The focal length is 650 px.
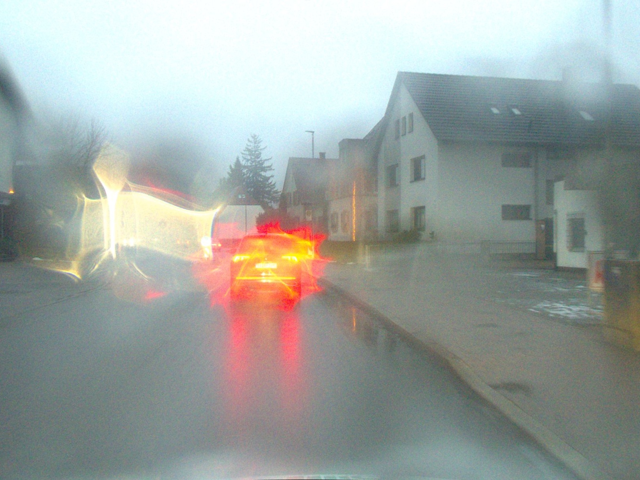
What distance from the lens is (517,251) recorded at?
120 feet

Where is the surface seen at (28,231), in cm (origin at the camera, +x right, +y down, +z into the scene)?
(-1815, -54, 3981)

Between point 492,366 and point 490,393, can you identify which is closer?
point 490,393

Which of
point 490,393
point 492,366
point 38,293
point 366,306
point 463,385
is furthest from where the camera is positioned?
point 38,293

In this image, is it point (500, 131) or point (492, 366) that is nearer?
point (492, 366)

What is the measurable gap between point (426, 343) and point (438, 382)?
2.09m

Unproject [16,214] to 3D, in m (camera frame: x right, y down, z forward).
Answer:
(-18.81, -1.53, 39.63)

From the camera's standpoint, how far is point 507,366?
7454 mm

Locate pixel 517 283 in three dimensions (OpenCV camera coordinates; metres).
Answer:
(6.00, 1.27, 19.83)

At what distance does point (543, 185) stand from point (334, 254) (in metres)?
12.2

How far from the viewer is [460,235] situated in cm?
3570

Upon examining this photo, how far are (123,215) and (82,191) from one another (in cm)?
707

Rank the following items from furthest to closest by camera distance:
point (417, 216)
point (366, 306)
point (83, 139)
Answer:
point (83, 139), point (417, 216), point (366, 306)

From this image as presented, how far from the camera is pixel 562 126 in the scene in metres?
37.9

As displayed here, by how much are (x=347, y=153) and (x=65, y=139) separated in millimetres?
22897

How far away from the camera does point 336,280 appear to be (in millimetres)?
22135

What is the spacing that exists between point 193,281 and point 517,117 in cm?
2109

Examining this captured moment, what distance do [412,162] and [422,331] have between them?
30429 mm

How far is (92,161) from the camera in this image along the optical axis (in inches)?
2144

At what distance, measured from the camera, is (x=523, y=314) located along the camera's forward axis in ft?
38.5

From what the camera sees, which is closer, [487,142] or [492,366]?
[492,366]

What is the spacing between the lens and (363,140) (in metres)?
54.7

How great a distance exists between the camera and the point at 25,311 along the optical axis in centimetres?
1405
